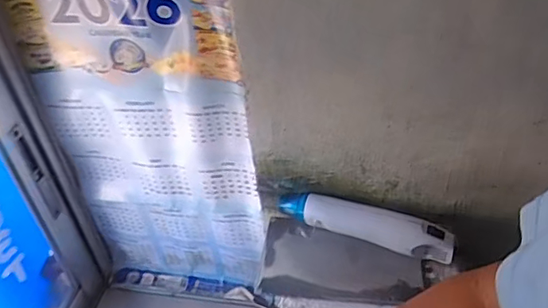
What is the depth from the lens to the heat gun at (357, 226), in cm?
61.0
